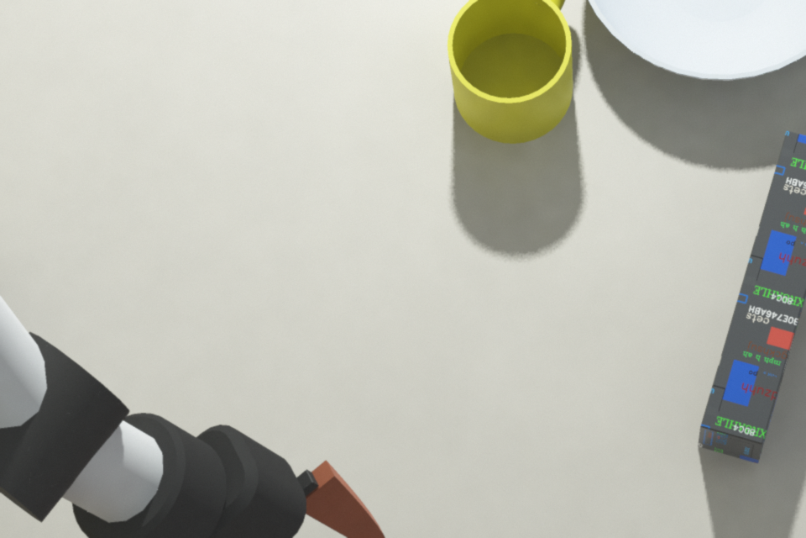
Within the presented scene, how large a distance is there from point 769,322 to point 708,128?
0.153m

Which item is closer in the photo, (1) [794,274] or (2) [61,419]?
(2) [61,419]

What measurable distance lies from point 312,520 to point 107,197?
0.803ft

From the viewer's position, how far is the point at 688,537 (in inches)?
70.31

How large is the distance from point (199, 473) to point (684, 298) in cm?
46.3

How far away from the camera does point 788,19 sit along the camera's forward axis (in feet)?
6.105

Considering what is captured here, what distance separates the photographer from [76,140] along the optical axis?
1.880 meters

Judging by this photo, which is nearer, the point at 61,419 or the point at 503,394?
the point at 61,419

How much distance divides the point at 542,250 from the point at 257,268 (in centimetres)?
17.7

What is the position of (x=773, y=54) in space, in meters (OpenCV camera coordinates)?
(0.228, -0.132, 1.844)

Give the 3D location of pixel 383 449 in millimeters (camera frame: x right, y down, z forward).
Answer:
(-12, 109, 1813)

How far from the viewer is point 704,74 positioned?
1813 millimetres

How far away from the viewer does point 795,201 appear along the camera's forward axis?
178.2 centimetres

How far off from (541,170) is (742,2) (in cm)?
16.6

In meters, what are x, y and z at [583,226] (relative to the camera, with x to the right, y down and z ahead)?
(0.111, -0.026, 1.843)

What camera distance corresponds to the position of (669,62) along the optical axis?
1.838 m

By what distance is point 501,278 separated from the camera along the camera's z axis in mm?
1837

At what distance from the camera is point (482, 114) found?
1.821m

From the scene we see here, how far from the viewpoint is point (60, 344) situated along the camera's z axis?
1.845 metres

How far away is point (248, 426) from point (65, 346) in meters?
0.126
